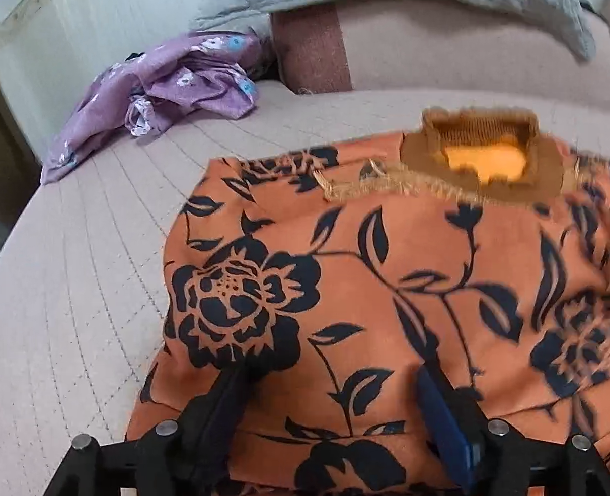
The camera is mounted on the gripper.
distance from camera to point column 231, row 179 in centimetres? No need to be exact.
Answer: 20 centimetres
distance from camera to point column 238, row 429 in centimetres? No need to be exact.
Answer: 11 centimetres
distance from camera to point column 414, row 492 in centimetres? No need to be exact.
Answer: 8 centimetres
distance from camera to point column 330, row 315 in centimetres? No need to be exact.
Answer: 13 centimetres
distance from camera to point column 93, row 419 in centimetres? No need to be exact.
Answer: 13 centimetres
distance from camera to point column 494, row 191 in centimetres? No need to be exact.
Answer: 19 centimetres
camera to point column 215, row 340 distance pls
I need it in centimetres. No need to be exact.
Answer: 12 centimetres
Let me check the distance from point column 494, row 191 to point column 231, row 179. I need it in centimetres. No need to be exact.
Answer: 18 centimetres
